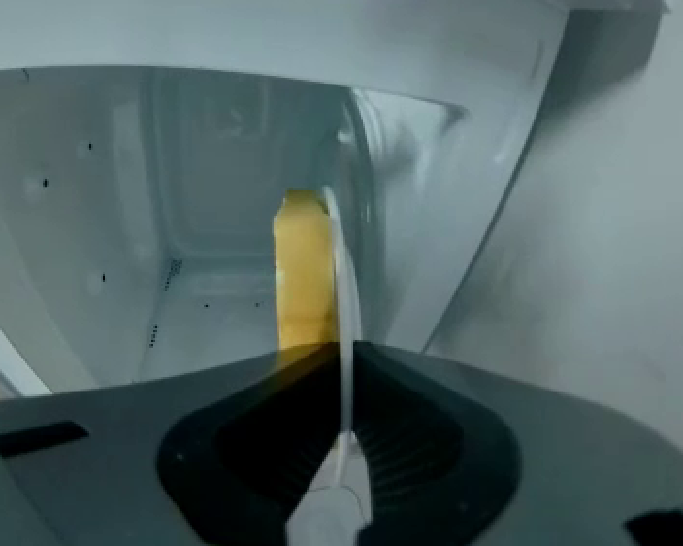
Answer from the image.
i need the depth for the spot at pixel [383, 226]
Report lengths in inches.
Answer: 5.4in.
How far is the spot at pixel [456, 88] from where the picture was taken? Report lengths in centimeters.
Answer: 6.9cm.
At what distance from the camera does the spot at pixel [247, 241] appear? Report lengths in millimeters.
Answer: 393mm.
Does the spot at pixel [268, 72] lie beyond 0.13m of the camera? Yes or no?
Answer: No.
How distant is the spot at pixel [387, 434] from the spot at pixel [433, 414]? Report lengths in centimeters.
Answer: 3.0cm.
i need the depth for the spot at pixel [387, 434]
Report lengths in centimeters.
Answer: 9.7cm.
